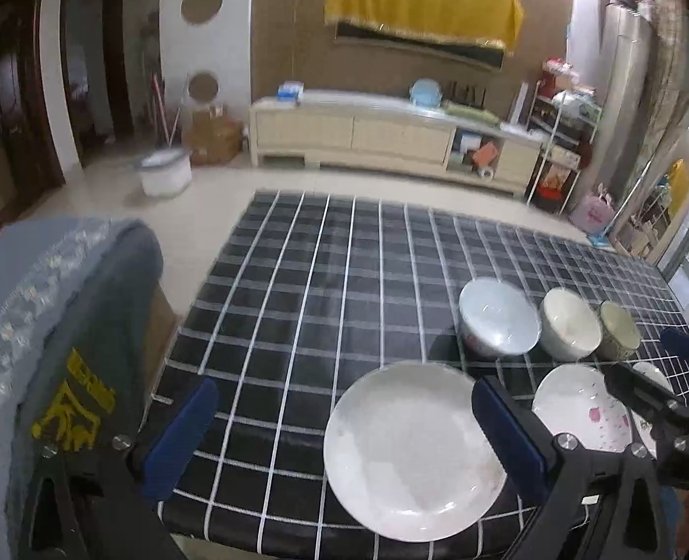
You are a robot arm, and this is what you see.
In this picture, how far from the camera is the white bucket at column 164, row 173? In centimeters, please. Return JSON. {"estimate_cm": 130.1}
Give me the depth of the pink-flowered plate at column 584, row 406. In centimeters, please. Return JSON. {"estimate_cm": 28.5}
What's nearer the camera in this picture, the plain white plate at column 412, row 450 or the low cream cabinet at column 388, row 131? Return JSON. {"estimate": "plain white plate"}
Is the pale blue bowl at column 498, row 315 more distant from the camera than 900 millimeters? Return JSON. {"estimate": false}
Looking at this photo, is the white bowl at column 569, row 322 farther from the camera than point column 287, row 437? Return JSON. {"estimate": true}
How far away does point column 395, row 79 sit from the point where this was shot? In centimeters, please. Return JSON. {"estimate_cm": 160.5}
